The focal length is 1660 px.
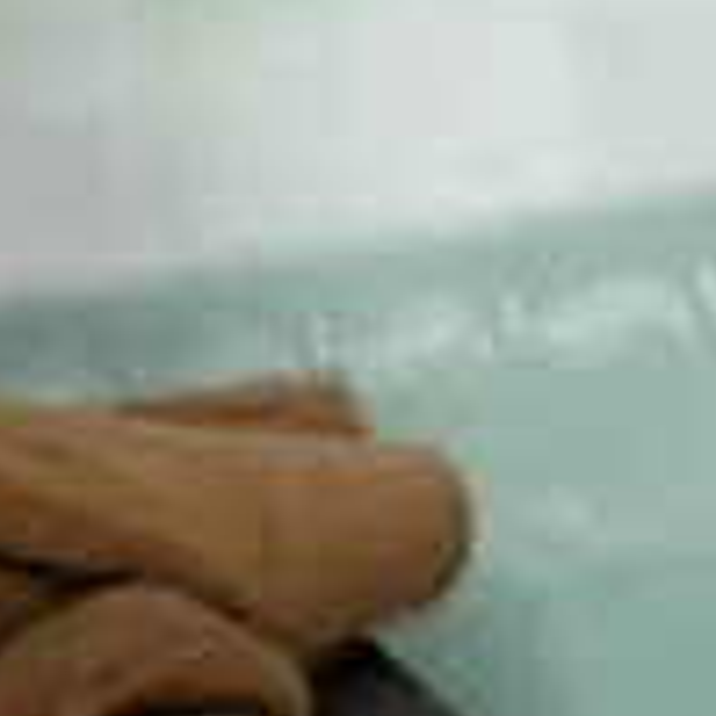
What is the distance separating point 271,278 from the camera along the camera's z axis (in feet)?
1.02

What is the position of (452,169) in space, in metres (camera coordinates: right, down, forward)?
(0.017, -0.035, 0.309)

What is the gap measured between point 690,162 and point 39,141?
121 mm

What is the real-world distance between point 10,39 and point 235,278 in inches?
2.46

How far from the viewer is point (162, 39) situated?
0.31 metres

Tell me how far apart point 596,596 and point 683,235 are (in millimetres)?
69

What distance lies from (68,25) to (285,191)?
0.05m

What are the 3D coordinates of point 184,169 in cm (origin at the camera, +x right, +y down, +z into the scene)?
(-3.3, -3.6, 31.1)

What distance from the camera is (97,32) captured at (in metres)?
0.31

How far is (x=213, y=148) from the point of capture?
1.019 ft

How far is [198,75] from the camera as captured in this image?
0.31 metres

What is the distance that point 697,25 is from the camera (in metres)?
0.30

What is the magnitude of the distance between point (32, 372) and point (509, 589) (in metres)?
0.10

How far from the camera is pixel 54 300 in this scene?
0.31 meters

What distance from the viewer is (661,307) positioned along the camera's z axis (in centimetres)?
30.8

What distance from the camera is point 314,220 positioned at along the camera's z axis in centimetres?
31.0

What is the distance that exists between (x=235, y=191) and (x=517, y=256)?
54 millimetres

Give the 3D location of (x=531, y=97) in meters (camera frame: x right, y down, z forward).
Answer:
(0.032, -0.048, 0.307)
